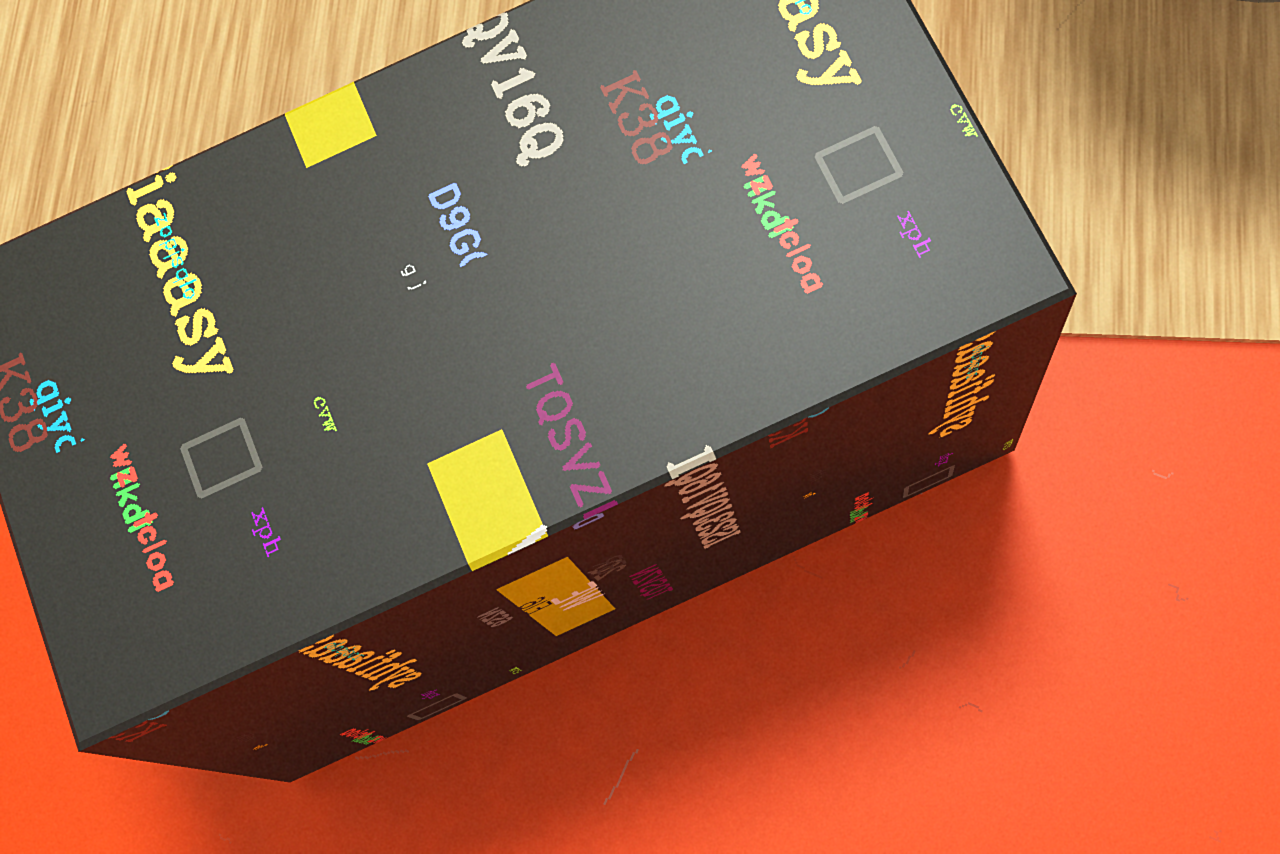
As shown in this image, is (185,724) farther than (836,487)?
No

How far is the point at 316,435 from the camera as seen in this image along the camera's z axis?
0.192 meters

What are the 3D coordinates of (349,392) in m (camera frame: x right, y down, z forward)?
(-0.035, -0.004, 0.193)

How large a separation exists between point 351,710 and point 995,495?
0.108 m

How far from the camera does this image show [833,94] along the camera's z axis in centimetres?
19.5

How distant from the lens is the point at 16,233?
0.291m

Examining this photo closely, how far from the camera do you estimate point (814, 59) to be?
0.646ft

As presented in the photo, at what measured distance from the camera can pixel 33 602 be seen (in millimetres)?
191

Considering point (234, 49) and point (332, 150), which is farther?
point (234, 49)

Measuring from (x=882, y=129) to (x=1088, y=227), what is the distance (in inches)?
3.35

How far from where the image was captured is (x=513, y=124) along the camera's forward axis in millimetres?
200

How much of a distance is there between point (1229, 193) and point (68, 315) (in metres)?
0.184

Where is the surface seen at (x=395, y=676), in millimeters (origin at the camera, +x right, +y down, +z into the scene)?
(-34, 35, 219)

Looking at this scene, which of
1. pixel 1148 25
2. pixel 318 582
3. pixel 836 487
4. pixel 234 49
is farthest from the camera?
pixel 234 49

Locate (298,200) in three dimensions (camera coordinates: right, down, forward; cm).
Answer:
(-4.3, -2.9, 20.1)

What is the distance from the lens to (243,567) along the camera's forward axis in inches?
7.44

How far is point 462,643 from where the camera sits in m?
0.218

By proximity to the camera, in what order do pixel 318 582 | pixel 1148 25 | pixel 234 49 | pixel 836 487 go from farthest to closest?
pixel 234 49 > pixel 1148 25 > pixel 836 487 > pixel 318 582

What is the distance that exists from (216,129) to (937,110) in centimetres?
15.2

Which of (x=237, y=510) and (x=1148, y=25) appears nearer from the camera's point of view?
(x=237, y=510)

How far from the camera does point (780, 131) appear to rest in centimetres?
19.5

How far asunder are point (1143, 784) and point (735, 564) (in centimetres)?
7.1
